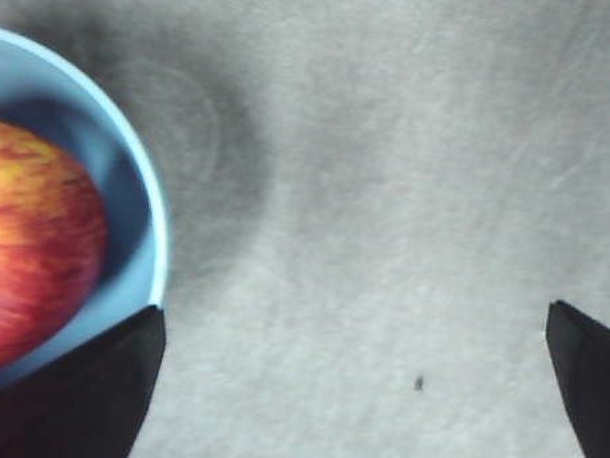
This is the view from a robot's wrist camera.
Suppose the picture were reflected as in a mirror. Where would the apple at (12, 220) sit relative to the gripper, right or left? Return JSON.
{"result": "right"}
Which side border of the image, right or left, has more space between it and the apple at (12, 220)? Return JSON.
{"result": "right"}
